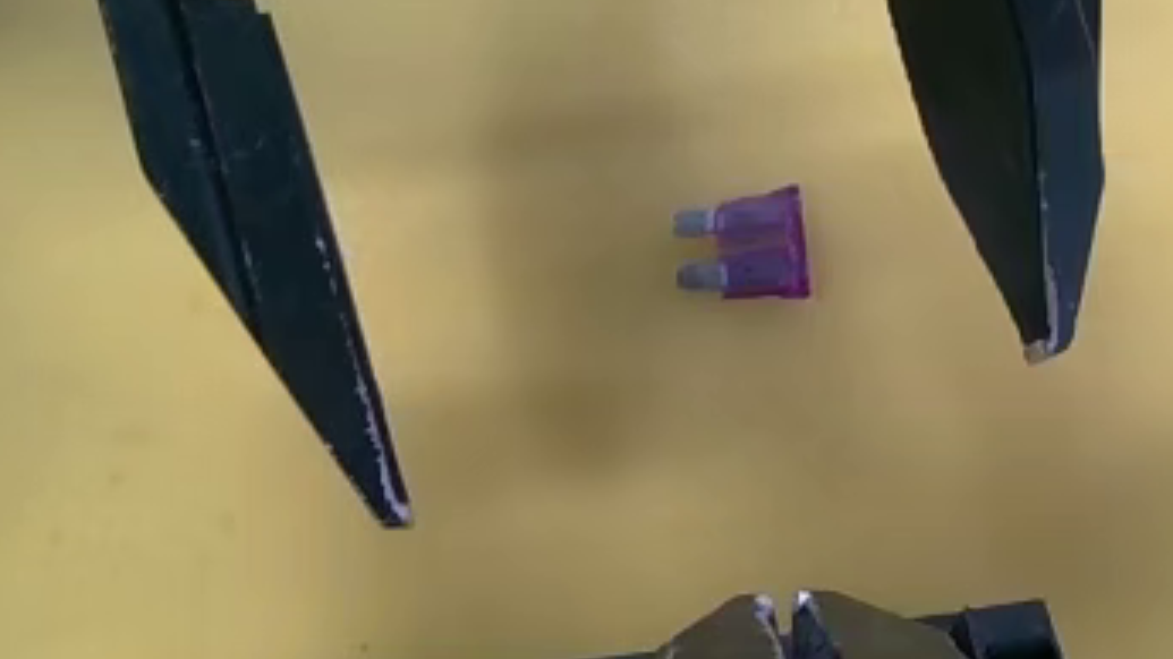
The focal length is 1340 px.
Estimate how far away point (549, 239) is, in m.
0.195
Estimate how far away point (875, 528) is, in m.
0.171
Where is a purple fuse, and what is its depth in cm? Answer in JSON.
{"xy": [756, 246], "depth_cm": 18.8}
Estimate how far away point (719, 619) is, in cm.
9.2
